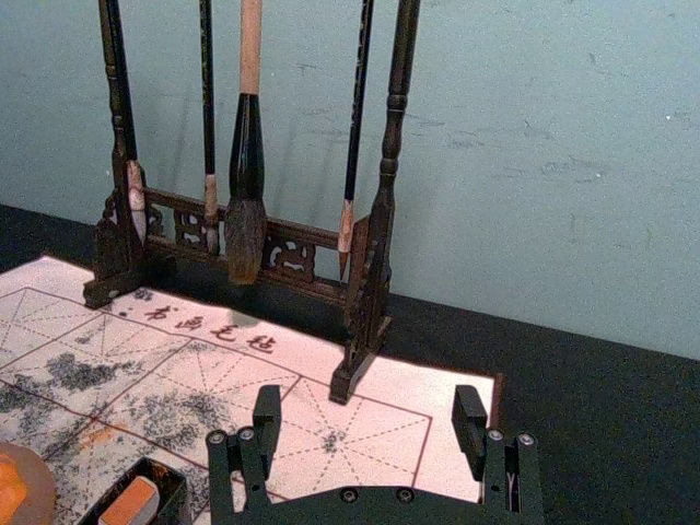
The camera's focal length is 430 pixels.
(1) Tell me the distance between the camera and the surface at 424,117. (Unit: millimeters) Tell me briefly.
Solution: Estimated at 396 mm.
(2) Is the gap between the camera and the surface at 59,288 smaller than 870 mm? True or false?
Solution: True
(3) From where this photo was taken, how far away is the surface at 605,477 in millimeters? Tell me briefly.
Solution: I'd estimate 263 mm.
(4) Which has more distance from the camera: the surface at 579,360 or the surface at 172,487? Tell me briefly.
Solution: That's the surface at 579,360.
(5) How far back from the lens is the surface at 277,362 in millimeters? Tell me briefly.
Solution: Approximately 340 mm.
